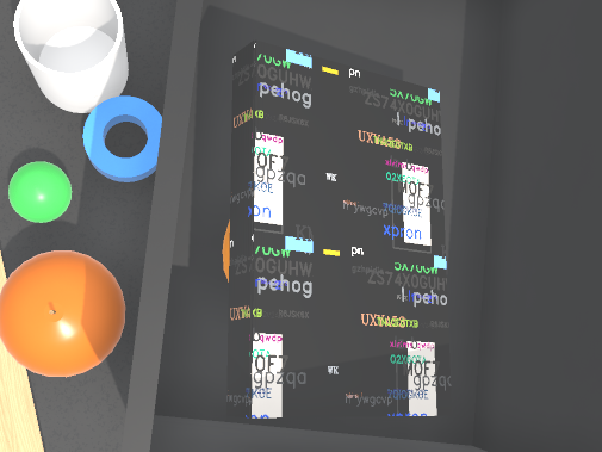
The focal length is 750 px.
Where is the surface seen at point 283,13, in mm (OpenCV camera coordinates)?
(-14, -163, 578)

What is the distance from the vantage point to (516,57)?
0.57m

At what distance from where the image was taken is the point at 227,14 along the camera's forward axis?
570 millimetres

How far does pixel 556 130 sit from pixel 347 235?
0.16 m

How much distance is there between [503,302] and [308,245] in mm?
176

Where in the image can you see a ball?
[39,192]

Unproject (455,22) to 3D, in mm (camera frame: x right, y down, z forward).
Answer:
(121, -161, 604)

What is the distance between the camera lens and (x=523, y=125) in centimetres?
54.5

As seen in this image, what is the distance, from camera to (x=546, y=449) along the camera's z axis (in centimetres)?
46.1

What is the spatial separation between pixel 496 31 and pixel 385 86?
160 mm

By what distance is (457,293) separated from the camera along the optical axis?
57.5cm

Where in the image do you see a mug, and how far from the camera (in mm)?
(72,38), 544 mm

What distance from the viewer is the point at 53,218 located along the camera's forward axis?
50.6cm

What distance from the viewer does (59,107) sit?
1.772ft

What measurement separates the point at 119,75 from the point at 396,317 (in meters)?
0.25

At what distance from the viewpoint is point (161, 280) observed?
322mm
